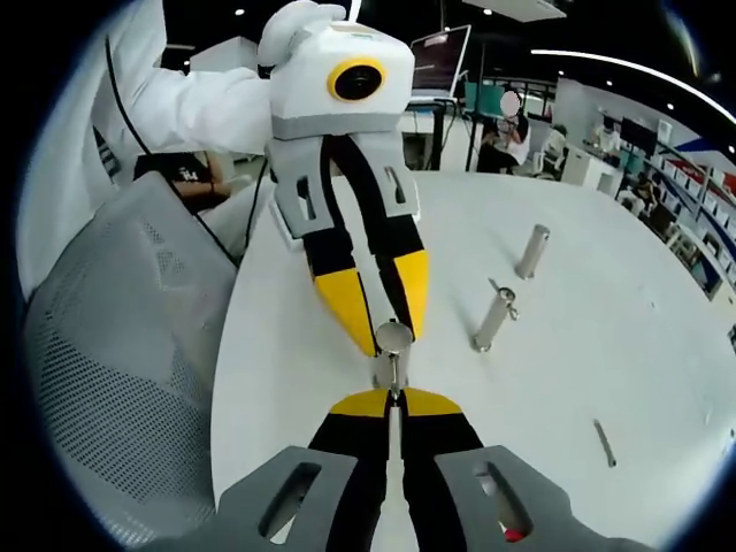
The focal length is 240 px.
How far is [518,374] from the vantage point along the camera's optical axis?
0.167 meters

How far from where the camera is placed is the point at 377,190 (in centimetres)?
13.0

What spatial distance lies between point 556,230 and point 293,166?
421 millimetres

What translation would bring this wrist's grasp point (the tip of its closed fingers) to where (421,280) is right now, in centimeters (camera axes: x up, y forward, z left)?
(6.2, 0.3, -1.7)

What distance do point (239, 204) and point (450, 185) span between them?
703 millimetres

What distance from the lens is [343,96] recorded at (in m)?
0.090

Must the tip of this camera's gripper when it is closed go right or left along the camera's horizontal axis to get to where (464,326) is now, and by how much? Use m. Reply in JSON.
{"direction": "right", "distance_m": 0.068}

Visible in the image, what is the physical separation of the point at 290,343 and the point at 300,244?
4.28 inches

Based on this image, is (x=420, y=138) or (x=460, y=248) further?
(x=420, y=138)

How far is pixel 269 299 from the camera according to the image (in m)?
0.225

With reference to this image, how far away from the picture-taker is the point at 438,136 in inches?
28.49

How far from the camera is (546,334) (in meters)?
0.194

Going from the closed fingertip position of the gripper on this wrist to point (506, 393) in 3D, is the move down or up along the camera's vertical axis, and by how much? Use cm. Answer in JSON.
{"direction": "down", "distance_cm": 2.5}

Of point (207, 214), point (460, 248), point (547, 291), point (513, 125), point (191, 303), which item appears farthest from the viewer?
point (513, 125)

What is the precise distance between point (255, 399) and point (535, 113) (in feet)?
20.176

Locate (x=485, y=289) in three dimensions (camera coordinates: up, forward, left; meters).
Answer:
(-0.008, 0.238, -0.108)

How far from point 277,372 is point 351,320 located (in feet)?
0.338

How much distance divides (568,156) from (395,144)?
3551mm

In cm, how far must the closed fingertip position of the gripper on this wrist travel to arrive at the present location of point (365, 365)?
5.6

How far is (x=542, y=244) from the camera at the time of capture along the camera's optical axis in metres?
0.218

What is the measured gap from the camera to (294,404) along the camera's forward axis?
0.497 feet

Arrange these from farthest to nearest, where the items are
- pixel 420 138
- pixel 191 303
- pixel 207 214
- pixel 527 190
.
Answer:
1. pixel 420 138
2. pixel 207 214
3. pixel 527 190
4. pixel 191 303

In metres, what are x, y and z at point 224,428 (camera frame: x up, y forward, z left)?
(-0.110, 0.128, 0.118)

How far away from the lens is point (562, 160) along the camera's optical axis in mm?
2331

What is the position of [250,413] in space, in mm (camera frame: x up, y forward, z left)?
(-98, 142, 98)

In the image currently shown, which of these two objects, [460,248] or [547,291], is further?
[460,248]

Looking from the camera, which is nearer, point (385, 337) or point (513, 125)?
point (385, 337)
